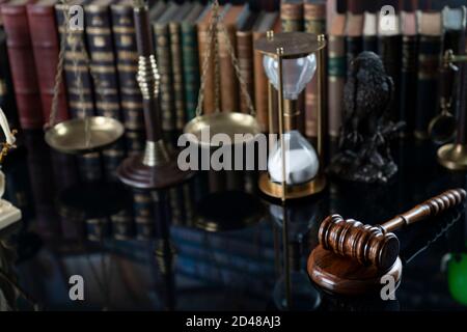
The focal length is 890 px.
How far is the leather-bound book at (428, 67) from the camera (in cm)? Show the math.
Opposite edges: (428, 11), (425, 137)
Actual size ≈ 32.9 cm
Size in the image = √((428 − 425)² + (137 − 11)²) = 126 px
Distance = focal length × actual size ÷ size in the image = 890 × 32.9 ÷ 126 = 232.4 cm
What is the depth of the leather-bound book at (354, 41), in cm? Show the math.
Opposite edges: (349, 12), (347, 70)
Actual size ≈ 15.1 cm
Size in the image = √((349 − 347)² + (70 − 12)²) = 58 px
Distance = focal length × actual size ÷ size in the image = 890 × 15.1 ÷ 58 = 231.7 cm
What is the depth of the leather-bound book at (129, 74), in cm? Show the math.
Opposite edges: (121, 3), (134, 131)
Actual size ≈ 35.7 cm
Size in the image = √((134 − 121)² + (131 − 3)²) = 129 px
Distance = focal length × actual size ÷ size in the image = 890 × 35.7 ÷ 129 = 246.3 cm
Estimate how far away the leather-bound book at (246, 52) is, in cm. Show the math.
Opposite edges: (247, 4), (243, 112)
Actual size ≈ 29.4 cm
Size in the image = √((247 − 243)² + (112 − 4)²) = 108 px
Distance = focal length × actual size ÷ size in the image = 890 × 29.4 ÷ 108 = 242.3 cm
